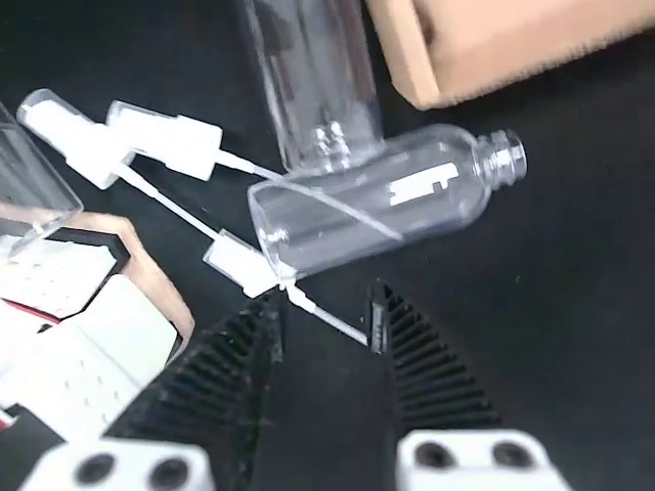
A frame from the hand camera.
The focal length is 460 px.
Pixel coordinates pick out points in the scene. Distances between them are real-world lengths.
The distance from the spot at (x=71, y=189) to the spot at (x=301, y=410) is seven inches.
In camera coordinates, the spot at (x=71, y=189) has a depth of eight inches.
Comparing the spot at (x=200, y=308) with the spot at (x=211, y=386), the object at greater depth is the spot at (x=200, y=308).
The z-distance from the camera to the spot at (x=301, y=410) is eleven inches.
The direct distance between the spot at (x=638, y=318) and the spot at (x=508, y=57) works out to seven inches.
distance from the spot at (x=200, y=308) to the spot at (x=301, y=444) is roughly four inches
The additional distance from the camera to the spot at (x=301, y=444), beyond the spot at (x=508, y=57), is five inches.
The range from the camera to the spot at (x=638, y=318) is ten inches.
